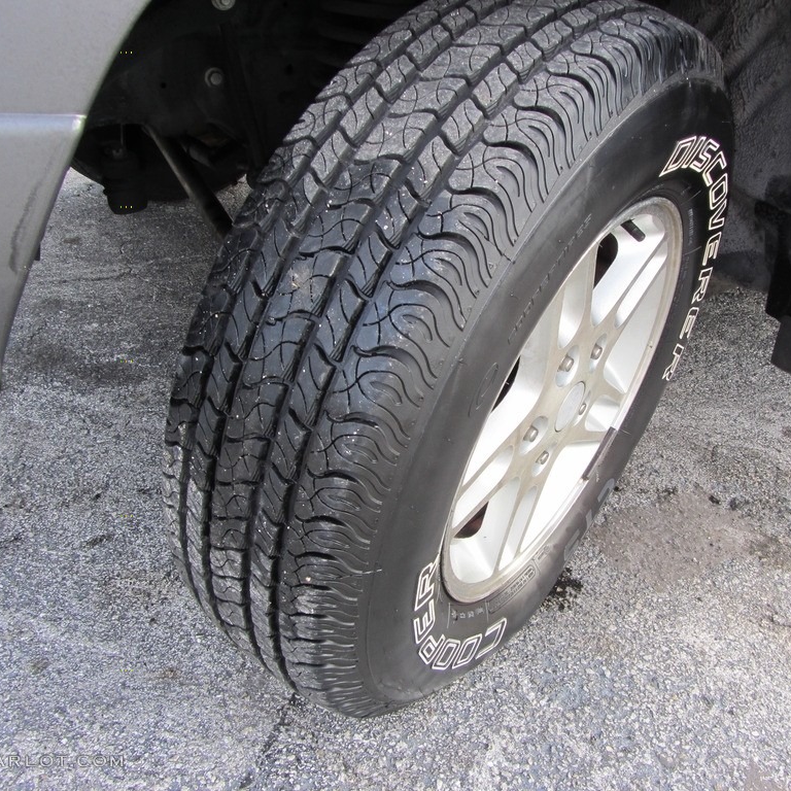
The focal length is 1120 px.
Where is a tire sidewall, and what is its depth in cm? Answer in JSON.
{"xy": [481, 366], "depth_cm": 93.6}
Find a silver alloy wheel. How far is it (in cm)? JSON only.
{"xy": [562, 400], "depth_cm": 116.5}
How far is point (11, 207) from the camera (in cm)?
82.5
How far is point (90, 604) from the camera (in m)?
1.270
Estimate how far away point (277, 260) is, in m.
0.939
